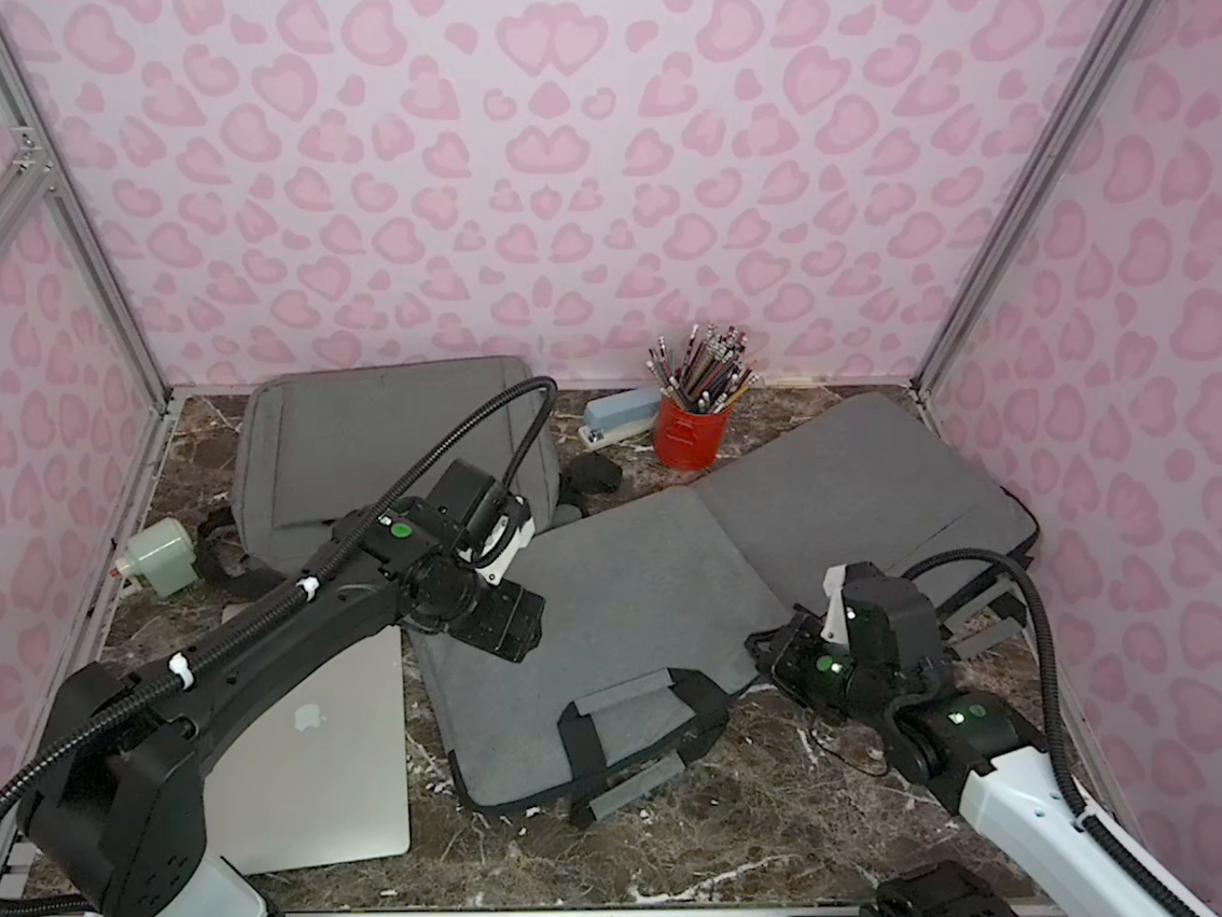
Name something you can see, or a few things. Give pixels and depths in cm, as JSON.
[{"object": "pale green tape dispenser", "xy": [161, 553], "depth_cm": 96.1}, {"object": "bundle of coloured pencils", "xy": [712, 371], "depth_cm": 104.5}, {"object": "red pencil cup", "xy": [685, 441], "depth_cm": 108.4}]
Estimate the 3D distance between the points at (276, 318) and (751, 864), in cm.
91.8
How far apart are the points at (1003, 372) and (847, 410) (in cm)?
20.2
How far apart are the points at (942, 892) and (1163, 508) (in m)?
0.494
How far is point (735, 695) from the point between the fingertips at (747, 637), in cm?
6.2
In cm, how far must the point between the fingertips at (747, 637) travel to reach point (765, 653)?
9.6
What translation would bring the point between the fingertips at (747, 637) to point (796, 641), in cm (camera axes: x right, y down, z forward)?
1.3, -1.9, -10.4
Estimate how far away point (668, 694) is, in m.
0.842
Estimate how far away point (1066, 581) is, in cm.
99.6
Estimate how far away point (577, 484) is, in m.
1.077
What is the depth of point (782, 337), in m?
1.211
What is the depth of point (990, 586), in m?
0.967
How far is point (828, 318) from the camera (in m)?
1.179
